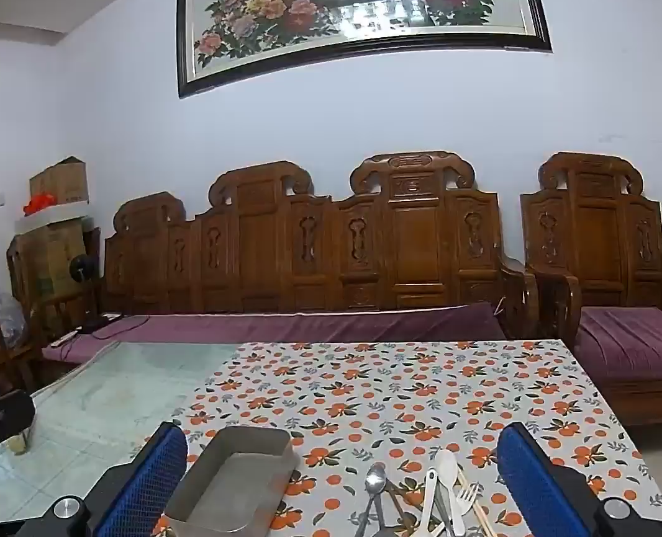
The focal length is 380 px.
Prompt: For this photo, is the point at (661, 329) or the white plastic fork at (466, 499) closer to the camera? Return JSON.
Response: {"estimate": "white plastic fork at (466, 499)"}

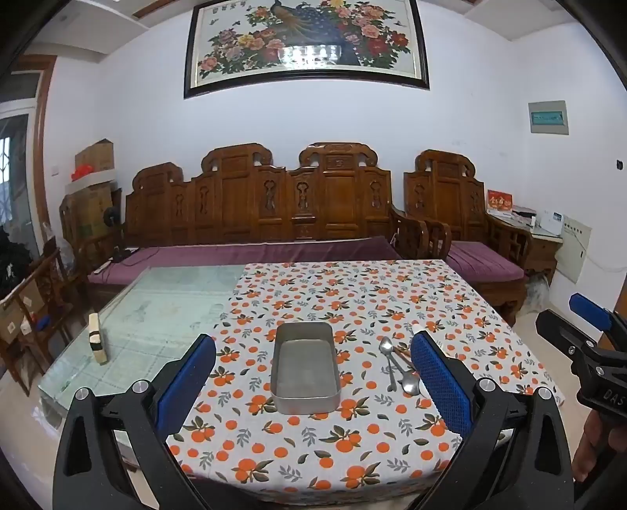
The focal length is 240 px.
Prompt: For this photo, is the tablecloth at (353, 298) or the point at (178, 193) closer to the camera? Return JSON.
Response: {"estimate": "tablecloth at (353, 298)"}

